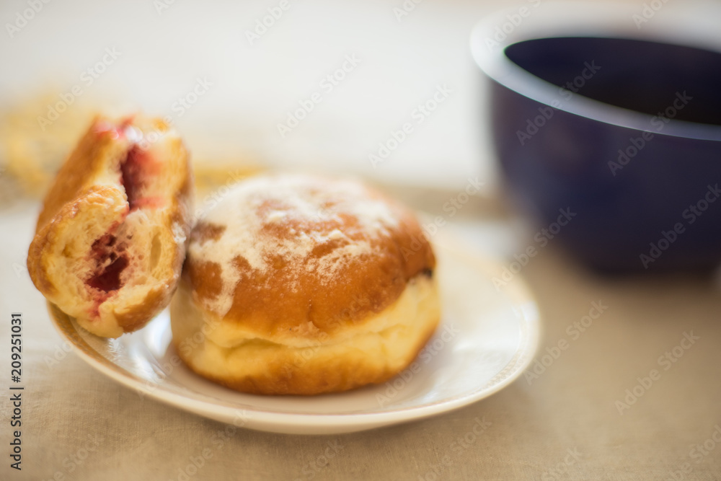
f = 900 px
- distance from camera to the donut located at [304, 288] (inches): 11
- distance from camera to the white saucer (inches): 11
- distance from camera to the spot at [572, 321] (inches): 13
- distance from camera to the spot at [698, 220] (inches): 13
